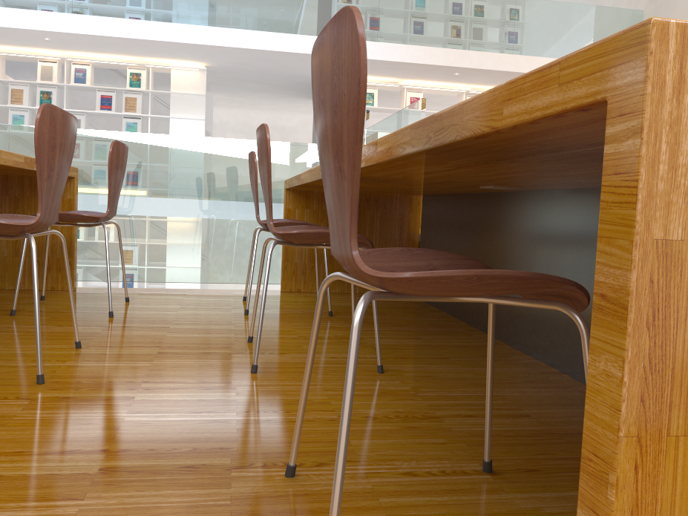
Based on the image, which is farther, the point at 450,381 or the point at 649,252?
the point at 450,381

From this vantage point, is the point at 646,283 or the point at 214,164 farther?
the point at 214,164

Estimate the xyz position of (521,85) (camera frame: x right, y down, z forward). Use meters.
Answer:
(0.18, -0.17, 0.65)

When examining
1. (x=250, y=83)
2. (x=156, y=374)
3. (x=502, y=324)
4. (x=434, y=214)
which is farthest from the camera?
(x=250, y=83)

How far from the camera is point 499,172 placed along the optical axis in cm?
140

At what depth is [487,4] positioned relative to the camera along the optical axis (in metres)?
8.50

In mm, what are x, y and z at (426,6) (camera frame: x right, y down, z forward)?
(1047, -3197, 8365)

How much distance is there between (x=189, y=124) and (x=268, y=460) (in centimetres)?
839

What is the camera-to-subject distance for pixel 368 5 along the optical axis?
825 centimetres

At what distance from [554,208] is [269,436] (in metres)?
1.22

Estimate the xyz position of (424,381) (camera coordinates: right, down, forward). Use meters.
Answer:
(0.22, 0.34, 1.82)

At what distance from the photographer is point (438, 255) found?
1122 mm

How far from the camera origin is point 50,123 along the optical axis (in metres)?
1.65

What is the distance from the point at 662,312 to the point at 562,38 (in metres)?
9.15

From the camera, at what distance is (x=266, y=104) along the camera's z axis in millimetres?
12254

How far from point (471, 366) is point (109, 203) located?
1.58 meters

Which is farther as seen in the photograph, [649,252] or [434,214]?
[434,214]

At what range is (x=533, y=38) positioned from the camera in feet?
28.4

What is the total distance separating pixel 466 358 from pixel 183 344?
92 centimetres

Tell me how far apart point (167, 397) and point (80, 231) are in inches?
81.4

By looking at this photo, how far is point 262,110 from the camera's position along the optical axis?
514 inches

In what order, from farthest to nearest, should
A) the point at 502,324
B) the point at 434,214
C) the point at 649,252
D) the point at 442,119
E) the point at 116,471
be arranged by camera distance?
the point at 434,214
the point at 502,324
the point at 116,471
the point at 442,119
the point at 649,252

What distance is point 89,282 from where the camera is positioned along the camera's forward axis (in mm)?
9352
